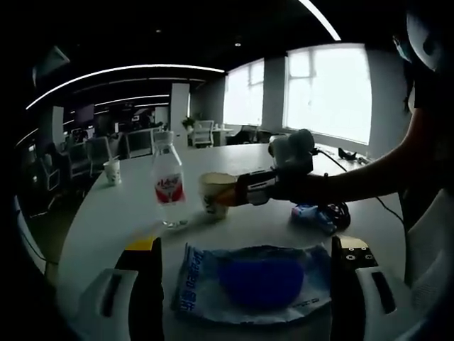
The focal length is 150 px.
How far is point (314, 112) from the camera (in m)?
2.27
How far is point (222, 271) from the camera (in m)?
0.17
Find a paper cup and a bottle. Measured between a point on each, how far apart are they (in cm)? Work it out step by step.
Paper cup: pixel (213, 184), depth ≈ 26.6 cm
Bottle: pixel (166, 166), depth ≈ 21.1 cm
Difference across the image ≈ 7.2 cm
Depth difference = 26.6 - 21.1 = 5.5 cm
Distance = sqrt(difference across the image^2 + depth difference^2) = sqrt(7.2^2 + 5.5^2) = 9.1 cm
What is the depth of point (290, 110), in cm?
267.5
